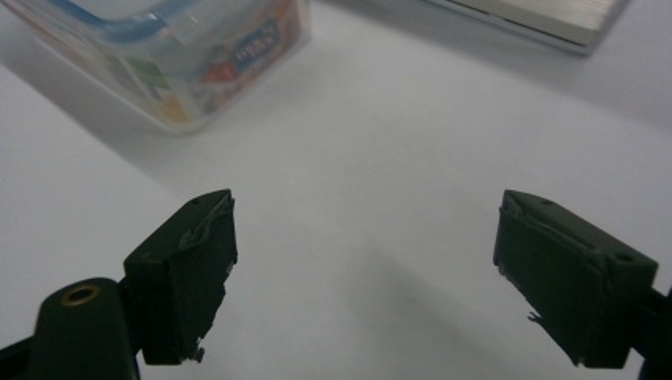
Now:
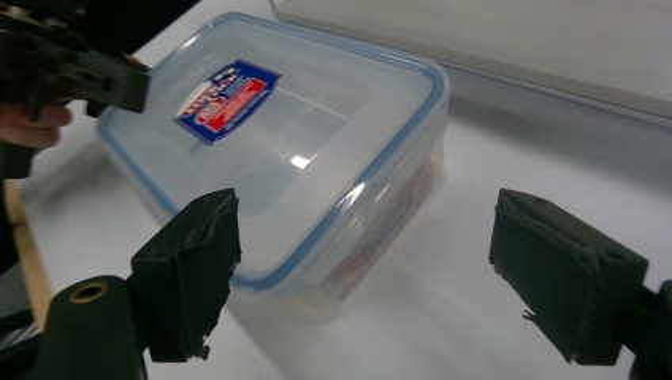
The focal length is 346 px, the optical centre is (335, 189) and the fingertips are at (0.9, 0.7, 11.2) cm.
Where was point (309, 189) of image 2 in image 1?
out of view
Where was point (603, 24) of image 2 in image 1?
out of view
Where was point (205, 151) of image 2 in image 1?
out of view
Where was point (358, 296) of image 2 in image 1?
[228, 118]
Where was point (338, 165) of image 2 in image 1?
out of view
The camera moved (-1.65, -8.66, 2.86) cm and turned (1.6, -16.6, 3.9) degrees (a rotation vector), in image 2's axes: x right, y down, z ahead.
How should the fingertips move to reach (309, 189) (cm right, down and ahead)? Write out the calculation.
Match in image 1: out of view, so can't triangulate
Estimated depth ≈ 13.4 cm
Right of the camera = (x - centre x) * depth / focal length = (309 - 335) * 13.4 / 346 = -1.0 cm
Down from the camera = (y - centre y) * depth / focal length = (189 - 189) * 13.4 / 346 = 0.0 cm
From the fingertips = (right, down, depth) - fingertips = (-1.0, 0.0, 13.4) - (0.9, 0.7, 11.2) = (-1.9, -0.7, 2.2) cm
Between the fingers? no
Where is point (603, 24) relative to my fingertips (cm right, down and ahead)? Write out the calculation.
Match in image 1: out of view, so can't triangulate
Estimated depth ≈ 19.7 cm
Right of the camera ≈ 15.4 cm
Down from the camera ≈ -9.5 cm
From the fingertips = (right, down, depth) - fingertips = (15.4, -9.5, 19.7) - (0.9, 0.7, 11.2) = (14.5, -10.2, 8.5) cm
Between the fingers? no
